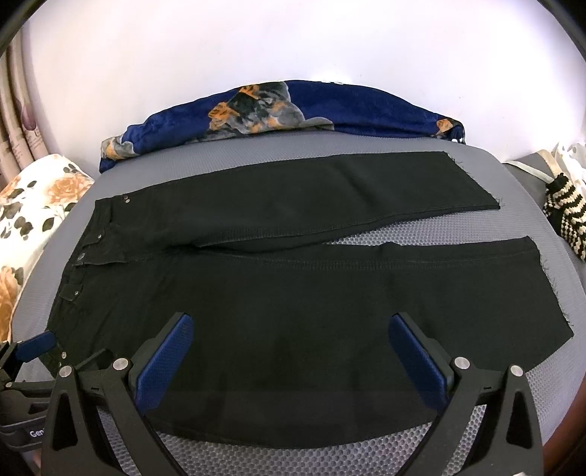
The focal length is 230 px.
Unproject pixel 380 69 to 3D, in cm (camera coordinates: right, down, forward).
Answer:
(21.7, -42.1, 43.6)

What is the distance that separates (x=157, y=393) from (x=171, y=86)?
0.704 m

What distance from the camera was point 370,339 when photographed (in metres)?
0.185

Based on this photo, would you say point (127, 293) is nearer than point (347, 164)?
Yes

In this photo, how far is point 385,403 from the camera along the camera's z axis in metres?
0.143

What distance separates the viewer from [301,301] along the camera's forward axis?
21.8 centimetres

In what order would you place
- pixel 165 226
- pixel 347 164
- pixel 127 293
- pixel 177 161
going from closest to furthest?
1. pixel 127 293
2. pixel 165 226
3. pixel 347 164
4. pixel 177 161

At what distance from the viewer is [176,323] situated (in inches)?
3.58

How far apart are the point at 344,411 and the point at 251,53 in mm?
677

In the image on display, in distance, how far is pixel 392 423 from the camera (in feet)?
0.423

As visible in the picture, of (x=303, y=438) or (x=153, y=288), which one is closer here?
(x=303, y=438)

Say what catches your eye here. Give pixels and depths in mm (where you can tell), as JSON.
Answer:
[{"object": "grey honeycomb-mesh mat", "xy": [329, 454]}, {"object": "blue floral blanket", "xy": [292, 107], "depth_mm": 452}]

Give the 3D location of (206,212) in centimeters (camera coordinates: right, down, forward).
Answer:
(-12.3, -3.6, 31.5)

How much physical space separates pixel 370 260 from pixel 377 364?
4.43 inches

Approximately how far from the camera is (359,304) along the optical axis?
0.211 meters

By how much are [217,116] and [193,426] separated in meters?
0.563

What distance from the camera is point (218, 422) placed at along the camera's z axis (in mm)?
139

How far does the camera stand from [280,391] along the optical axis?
0.160m
